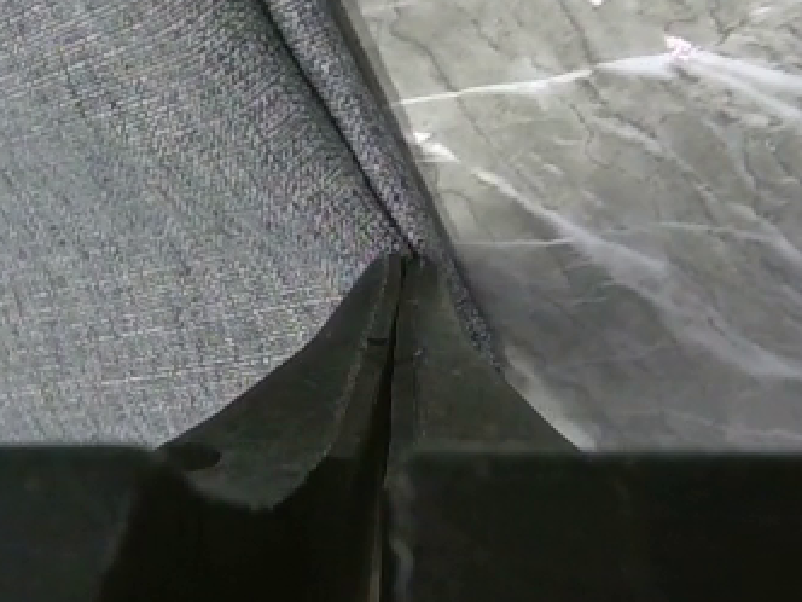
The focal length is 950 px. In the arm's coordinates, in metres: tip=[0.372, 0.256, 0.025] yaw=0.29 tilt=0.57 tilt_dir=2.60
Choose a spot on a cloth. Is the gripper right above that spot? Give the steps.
Cloth: pixel (22, 158)
Spot straight below the gripper: (424, 259)
Offset right in the image ≈ -0.085 m
Offset up in the image ≈ 0.003 m
Image right, in the arm's axes = (cos(yaw), sin(yaw)) = (cos(0.29), sin(0.29)) = (0.958, 0.286)
Image up, in the arm's axes = (-sin(yaw), cos(yaw)) = (-0.286, 0.958)
Move = offset right × image right + offset up × image up = -0.085 × (0.958, 0.286) + 0.003 × (-0.286, 0.958) = (-0.082, -0.021) m
New position = tip + move = (0.372, 0.256) + (-0.082, -0.021) = (0.290, 0.235) m
Distance to move = √((-0.082)² + (-0.021)²) = 0.085 m
Lined up (within 0.02 m)? 0.085 ≥ 0.02, so no
